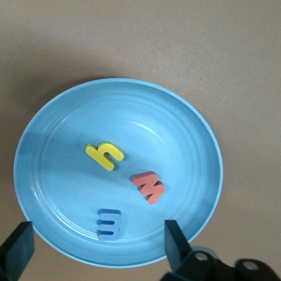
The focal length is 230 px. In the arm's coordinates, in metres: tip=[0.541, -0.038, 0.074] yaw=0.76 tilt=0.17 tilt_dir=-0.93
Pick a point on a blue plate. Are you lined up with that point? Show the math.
Blue plate: at (42, 176)
Where the gripper would land: (104, 179)
Offset right in the picture ≈ -0.062 m
Offset up in the picture ≈ 0.005 m
Picture right, in the arm's axes = (cos(yaw), sin(yaw)) = (cos(0.76), sin(0.76)) = (0.725, 0.689)
Picture up, in the arm's axes = (-sin(yaw), cos(yaw)) = (-0.689, 0.725)
Move = offset right × picture right + offset up × picture up = -0.062 × (0.725, 0.689) + 0.005 × (-0.689, 0.725) = (-0.048, -0.039) m
Goal = tip + move = (0.541, -0.038) + (-0.048, -0.039) = (0.493, -0.077) m
Length of the move = √((-0.048)² + (-0.039)²) = 0.062 m
Lined up (within 0.02 m)? 0.062 ≥ 0.02, so no
